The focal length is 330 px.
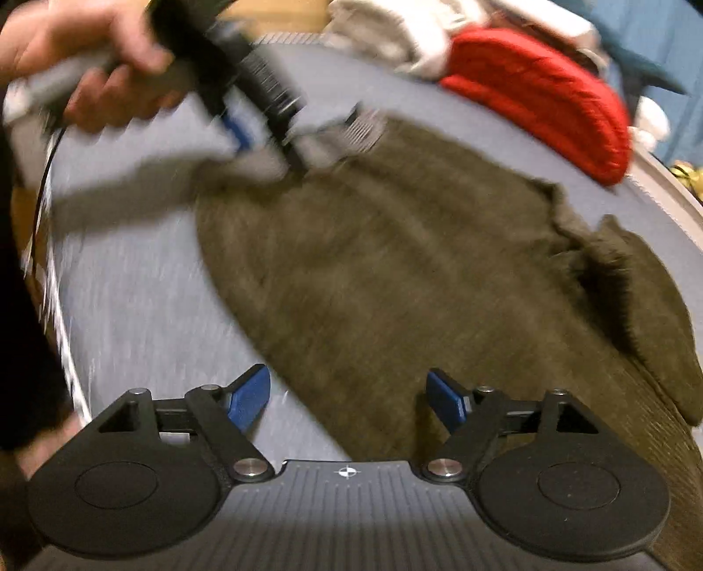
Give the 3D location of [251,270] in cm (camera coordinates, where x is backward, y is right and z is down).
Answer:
(-18.9, -5.8, -1.6)

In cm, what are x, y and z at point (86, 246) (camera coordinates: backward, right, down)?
(-17.3, -18.3, -3.6)

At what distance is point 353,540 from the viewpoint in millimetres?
41

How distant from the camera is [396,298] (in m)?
0.200

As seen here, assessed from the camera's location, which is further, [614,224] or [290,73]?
[290,73]

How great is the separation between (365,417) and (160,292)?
0.435 feet

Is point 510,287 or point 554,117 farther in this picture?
point 554,117

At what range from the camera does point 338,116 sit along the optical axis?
412mm

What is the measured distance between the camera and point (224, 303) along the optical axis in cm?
17.5

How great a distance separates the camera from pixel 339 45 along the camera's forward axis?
0.912 m

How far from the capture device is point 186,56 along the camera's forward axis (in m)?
0.150

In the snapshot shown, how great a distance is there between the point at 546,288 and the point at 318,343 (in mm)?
201

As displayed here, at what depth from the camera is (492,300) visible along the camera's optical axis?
0.711 feet

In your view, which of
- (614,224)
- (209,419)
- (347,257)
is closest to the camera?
(209,419)

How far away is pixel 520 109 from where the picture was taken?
2.183 ft

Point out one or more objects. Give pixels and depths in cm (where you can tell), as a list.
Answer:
- waistband (356,131)
- red garment (548,101): 58.9 cm
- pants (395,272): 21.3 cm

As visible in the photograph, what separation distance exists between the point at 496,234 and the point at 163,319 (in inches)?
10.51

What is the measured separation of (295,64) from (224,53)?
2.021ft
